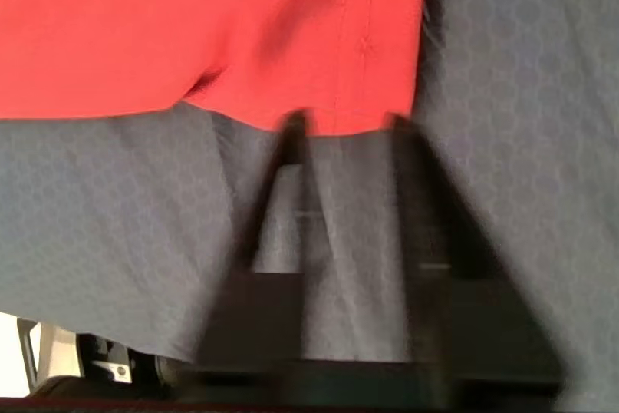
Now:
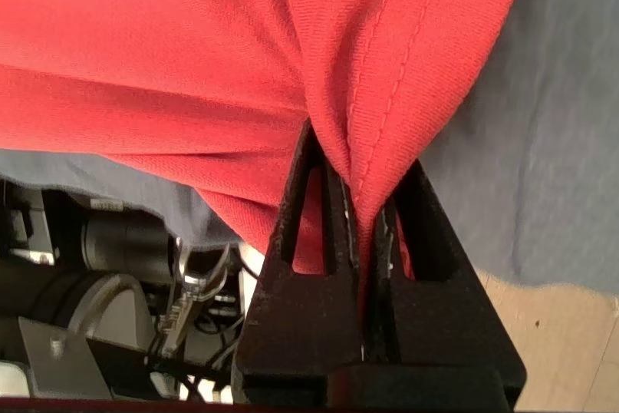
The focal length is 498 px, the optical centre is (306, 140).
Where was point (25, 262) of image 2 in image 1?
[111, 384]
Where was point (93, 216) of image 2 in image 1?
hidden
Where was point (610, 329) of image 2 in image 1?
out of view
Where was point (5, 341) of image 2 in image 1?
out of view
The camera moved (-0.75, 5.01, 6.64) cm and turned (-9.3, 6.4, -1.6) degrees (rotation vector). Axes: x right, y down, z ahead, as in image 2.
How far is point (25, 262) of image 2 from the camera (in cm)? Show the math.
Match in image 1: (111, 384)
Lens distortion: small
With the camera's turn undone = (111, 384) rotated by (9.3, -6.4, 1.6) degrees = (53, 294)
Disparity in y = 294 - 262 = 32 px
Pixels from centre = 294 - 140 = 154 px
Depth = (focal length * move down - pixels from centre * move ahead) / disparity = (498 * 5.01 - 154 * 6.64) / 32 = (2494.98 - 1022.56) / 32 = 1472.42 / 32 = 46.0 cm
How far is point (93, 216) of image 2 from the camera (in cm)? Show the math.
Match in image 1: hidden, so can't triangulate
Depth: about 59.1 cm
